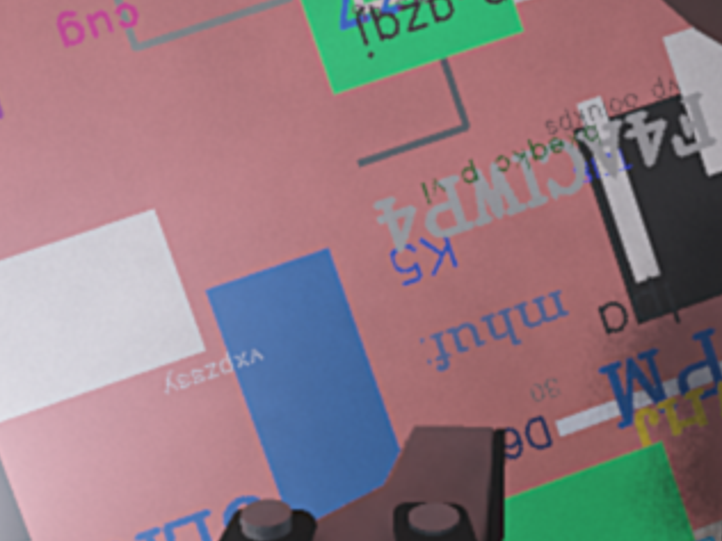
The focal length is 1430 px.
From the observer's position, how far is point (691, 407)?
0.268 m

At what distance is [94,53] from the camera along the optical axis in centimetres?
26.5

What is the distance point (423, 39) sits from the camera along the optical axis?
26.8 cm

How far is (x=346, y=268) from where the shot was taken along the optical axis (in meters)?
0.266

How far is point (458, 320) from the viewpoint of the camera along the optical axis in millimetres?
267

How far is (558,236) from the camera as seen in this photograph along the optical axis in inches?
10.55

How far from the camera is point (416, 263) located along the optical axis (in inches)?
10.50

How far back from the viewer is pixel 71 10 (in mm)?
265

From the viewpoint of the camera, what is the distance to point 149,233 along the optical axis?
0.265m
